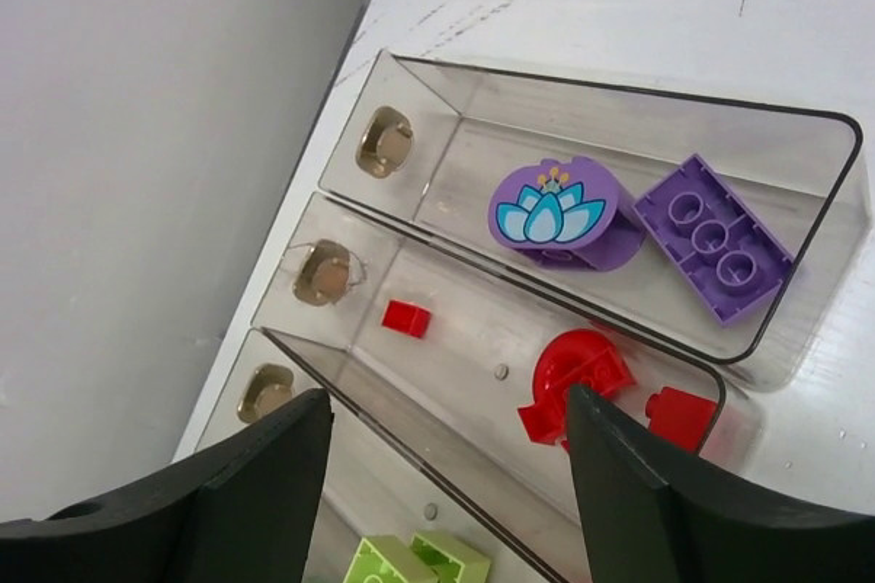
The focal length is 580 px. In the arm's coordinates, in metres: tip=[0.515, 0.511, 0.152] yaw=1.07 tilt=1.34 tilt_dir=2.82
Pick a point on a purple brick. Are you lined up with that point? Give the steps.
Purple brick: pixel (731, 260)
Spot straight below the gripper: (621, 459)
Error right in the picture ≈ 0.060 m
Error up in the picture ≈ 0.059 m
Picture right, in the arm's axes = (cos(yaw), sin(yaw)) = (cos(1.07), sin(1.07)) = (0.480, 0.877)
Picture up, in the arm's axes = (-sin(yaw), cos(yaw)) = (-0.877, 0.480)
Move = error right × picture right + error up × picture up = 0.060 × (0.480, 0.877) + 0.059 × (-0.877, 0.480) = (-0.023, 0.081) m
Target = tip + move = (0.515, 0.511) + (-0.023, 0.081) = (0.492, 0.592) m
Length of the move = √((-0.023)² + 0.081²) = 0.084 m
Lined up (within 0.02 m)? 0.084 ≥ 0.02, so no
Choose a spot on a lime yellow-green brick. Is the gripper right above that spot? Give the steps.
Lime yellow-green brick: pixel (460, 567)
Spot straight below the gripper: (621, 459)
Error right in the picture ≈ -0.069 m
Error up in the picture ≈ -0.040 m
Picture right, in the arm's axes = (cos(yaw), sin(yaw)) = (cos(1.07), sin(1.07)) = (0.480, 0.877)
Picture up, in the arm's axes = (-sin(yaw), cos(yaw)) = (-0.877, 0.480)
Move = error right × picture right + error up × picture up = -0.069 × (0.480, 0.877) + (-0.040) × (-0.877, 0.480) = (0.002, -0.080) m
Target = tip + move = (0.515, 0.511) + (0.002, -0.080) = (0.517, 0.431) m
Length of the move = √(0.002² + (-0.080)²) = 0.080 m
Lined up (within 0.02 m)? 0.080 ≥ 0.02, so no
